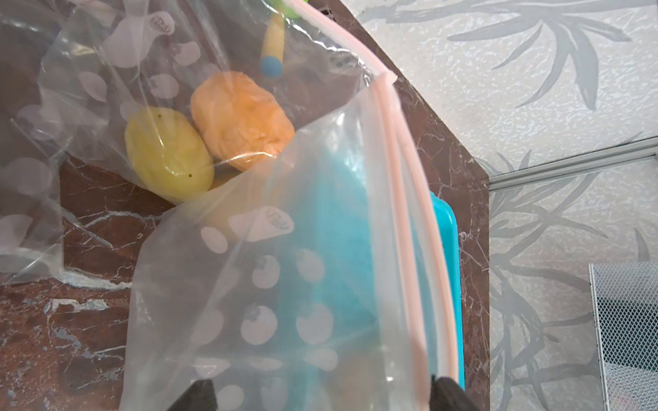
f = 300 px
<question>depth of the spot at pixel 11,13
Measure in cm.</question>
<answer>~22.0 cm</answer>
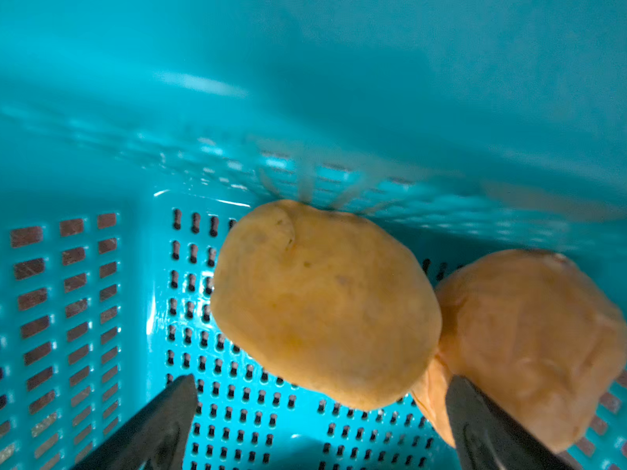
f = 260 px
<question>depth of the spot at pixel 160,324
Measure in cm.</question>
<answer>~14.4 cm</answer>
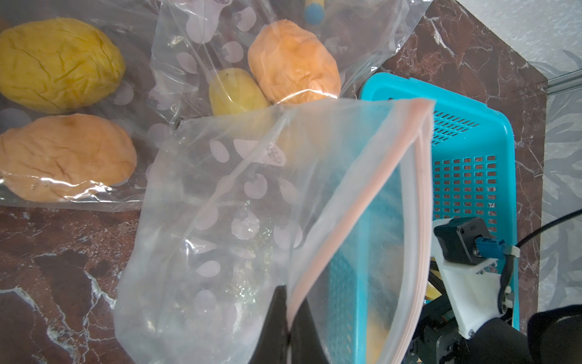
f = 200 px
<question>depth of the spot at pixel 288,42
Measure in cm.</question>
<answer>~16.5 cm</answer>
